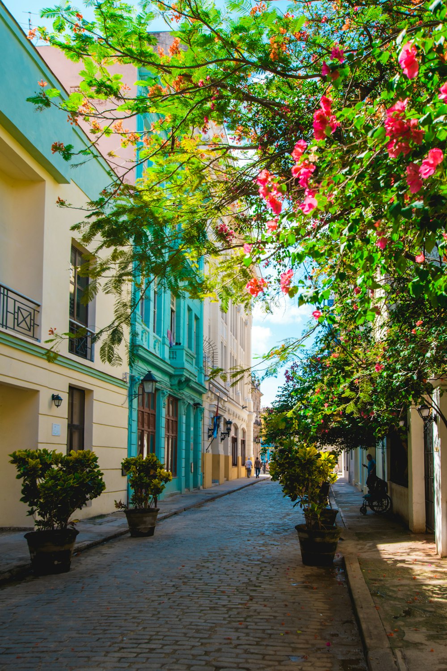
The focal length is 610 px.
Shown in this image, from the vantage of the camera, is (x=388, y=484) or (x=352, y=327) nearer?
(x=352, y=327)

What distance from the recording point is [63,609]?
6.57 metres

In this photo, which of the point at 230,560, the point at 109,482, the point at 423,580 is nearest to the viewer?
the point at 423,580

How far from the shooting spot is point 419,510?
40.4 feet

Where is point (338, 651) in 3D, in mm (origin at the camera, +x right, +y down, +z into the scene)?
(1012, 2773, 5336)

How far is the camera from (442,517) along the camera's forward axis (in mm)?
9570

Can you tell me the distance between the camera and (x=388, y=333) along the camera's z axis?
31.6ft

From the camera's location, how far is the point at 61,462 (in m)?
9.08

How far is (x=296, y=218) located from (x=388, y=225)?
67 centimetres

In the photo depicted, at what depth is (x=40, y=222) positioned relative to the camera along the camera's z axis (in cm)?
1299

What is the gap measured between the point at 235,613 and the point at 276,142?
6.07 metres

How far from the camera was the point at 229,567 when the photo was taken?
29.6 ft

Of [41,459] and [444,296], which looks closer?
[444,296]

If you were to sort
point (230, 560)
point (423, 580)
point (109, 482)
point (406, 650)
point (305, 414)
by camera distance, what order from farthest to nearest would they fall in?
1. point (109, 482)
2. point (305, 414)
3. point (230, 560)
4. point (423, 580)
5. point (406, 650)

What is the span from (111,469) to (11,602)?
9744 millimetres

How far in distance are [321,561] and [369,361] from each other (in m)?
3.14

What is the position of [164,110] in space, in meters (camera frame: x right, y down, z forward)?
(-0.66, -2.55, 6.86)

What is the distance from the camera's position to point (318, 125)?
3891 mm

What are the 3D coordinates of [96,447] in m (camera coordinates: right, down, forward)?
(-3.28, 2.88, 15.70)

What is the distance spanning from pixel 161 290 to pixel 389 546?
6.50 meters

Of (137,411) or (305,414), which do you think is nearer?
(305,414)

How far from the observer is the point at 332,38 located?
832cm

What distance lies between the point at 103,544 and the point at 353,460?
23184mm
